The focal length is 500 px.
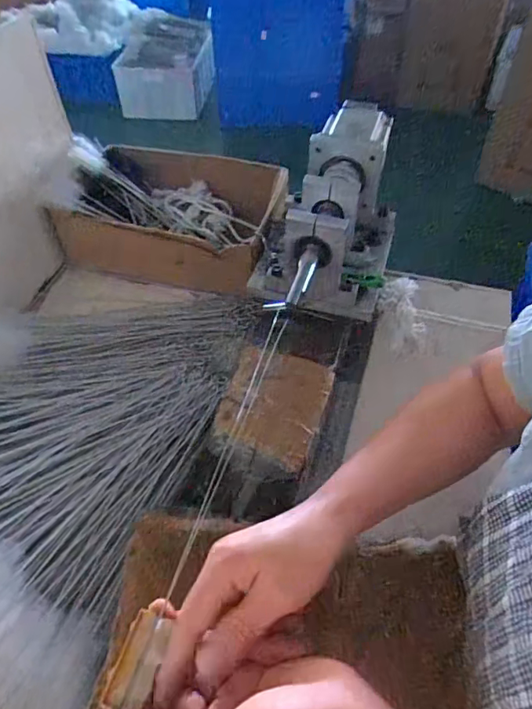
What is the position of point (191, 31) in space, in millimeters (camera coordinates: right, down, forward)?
(-340, -1466, 2262)

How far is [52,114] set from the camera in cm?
62.2

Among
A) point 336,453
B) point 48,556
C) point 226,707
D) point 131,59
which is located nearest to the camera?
point 226,707

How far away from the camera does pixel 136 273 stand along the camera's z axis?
0.665 metres

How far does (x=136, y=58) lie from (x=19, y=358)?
85.70 inches

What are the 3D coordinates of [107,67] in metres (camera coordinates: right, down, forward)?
(-0.723, -1.312, 2.279)

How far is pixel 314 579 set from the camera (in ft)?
0.980

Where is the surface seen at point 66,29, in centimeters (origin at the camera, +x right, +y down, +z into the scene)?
(-90.5, -147.4, 225.8)

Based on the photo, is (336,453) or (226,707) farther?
(336,453)

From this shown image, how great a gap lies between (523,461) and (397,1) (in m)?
2.668

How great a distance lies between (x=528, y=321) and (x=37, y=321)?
0.508 metres

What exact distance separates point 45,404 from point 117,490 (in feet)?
0.409

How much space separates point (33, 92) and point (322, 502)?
0.585 meters

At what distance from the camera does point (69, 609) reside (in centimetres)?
37.3

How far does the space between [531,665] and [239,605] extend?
0.152 meters

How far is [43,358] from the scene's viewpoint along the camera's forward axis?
54.3 centimetres

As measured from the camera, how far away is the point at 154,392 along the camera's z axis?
0.520 meters

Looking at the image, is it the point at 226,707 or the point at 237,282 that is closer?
the point at 226,707

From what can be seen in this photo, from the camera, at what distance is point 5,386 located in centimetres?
50.5

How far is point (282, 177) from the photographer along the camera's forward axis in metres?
0.662

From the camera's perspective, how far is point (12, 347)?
1.774 ft

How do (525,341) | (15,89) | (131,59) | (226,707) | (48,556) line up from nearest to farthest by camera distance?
(226,707)
(525,341)
(48,556)
(15,89)
(131,59)

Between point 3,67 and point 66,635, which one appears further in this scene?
point 3,67
